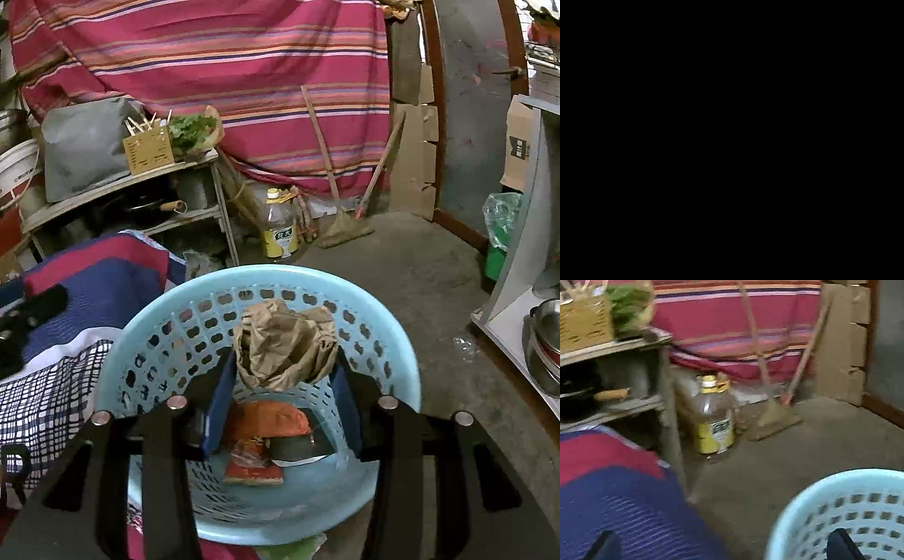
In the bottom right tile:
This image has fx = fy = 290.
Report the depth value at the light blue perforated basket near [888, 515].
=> 289 millimetres
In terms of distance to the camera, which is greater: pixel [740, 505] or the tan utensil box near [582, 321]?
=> Pixel [740, 505]
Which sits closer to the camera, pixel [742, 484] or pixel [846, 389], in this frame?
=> Pixel [742, 484]
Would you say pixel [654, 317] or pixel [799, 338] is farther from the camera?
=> Pixel [799, 338]
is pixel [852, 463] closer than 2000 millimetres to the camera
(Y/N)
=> Y
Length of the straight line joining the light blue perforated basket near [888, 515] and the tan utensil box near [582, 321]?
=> 747 millimetres
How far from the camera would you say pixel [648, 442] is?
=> 1030 millimetres
